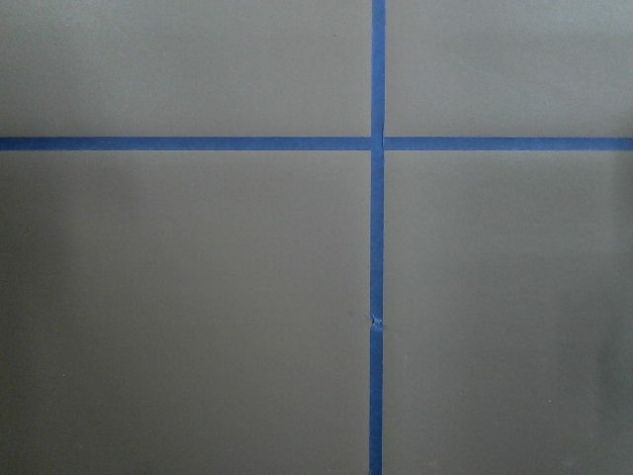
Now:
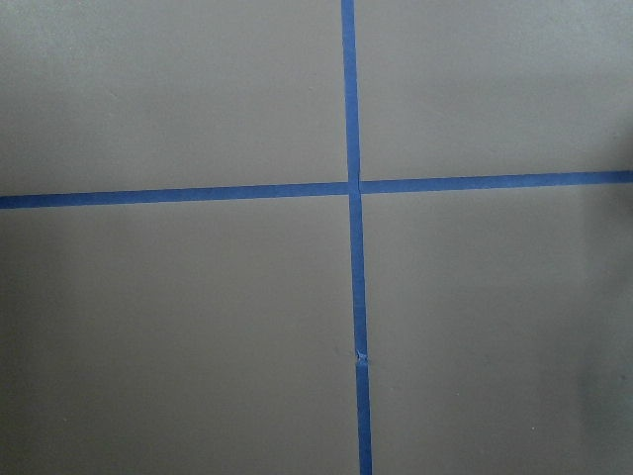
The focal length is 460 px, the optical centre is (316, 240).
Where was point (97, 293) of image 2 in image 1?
[100, 244]
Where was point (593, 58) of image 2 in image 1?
out of view
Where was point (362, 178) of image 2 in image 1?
[386, 134]
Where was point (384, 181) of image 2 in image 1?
[408, 138]
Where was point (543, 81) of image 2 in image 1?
[581, 39]
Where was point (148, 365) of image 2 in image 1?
[153, 322]
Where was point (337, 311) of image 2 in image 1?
[353, 273]
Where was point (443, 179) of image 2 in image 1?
[471, 138]
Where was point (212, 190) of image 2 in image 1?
[226, 140]
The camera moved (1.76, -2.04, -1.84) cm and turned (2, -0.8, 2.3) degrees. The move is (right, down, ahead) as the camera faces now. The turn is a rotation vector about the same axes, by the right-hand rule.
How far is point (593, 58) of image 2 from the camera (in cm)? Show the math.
Same point in image 1: out of view, so can't triangulate
Estimated depth ≈ 36.1 cm
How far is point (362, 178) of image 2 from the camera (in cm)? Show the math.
Same point in image 1: (386, 134)
Lens distortion: small
With the camera's turn undone = (386, 134) rotated by (-2, 0.8, -2.3) degrees = (388, 148)
Disparity in y = 148 - 178 = -30 px
Pixels from centre = 148 - 240 = -92 px
Depth = (focal length × move down - pixels from centre × move ahead) / disparity = (460 × (-2.04) - (-92) × (-1.84)) / (-30) = (-938.4 - 169.28) / (-30) = -1107.68 / (-30) = 36.9 cm
